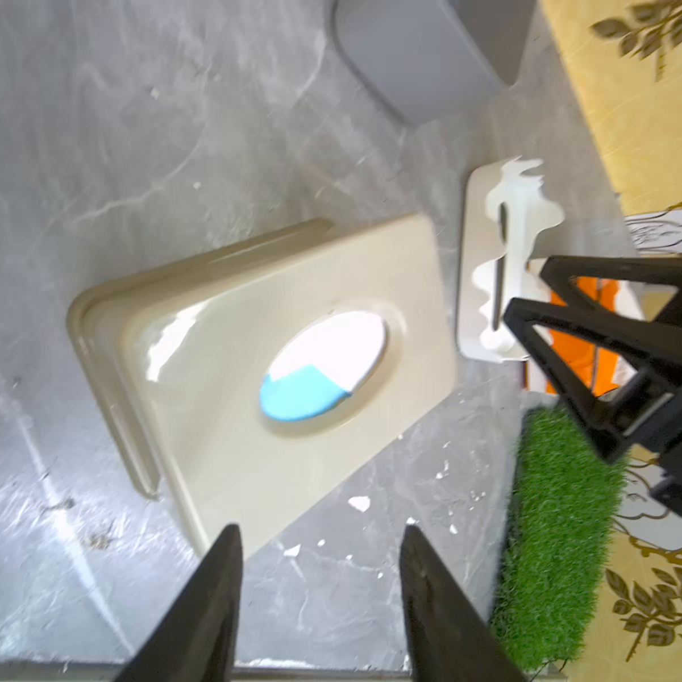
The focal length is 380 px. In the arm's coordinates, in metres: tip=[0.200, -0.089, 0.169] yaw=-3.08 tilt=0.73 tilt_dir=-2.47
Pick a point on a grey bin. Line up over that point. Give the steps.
Grey bin: at (436, 53)
Spot straight below the gripper: (213, 455)
Offset right in the image ≈ 0.166 m
Offset up in the image ≈ 0.208 m
Image right, in the arm's axes = (cos(yaw), sin(yaw)) = (cos(-3.08), sin(-3.08)) = (-0.998, -0.062)
Image up, in the arm's axes = (-sin(yaw), cos(yaw)) = (0.062, -0.998)
Move = offset right * image right + offset up * image up = 0.166 * (-0.998, -0.062) + 0.208 * (0.062, -0.998) = (-0.153, -0.218) m
Goal = tip + move = (0.200, -0.089) + (-0.153, -0.218) = (0.047, -0.307) m
Distance to move = sqrt((-0.153)^2 + (-0.218)^2) = 0.266 m
Lined up already (within 0.02 m)? 0.266 >= 0.02, so no
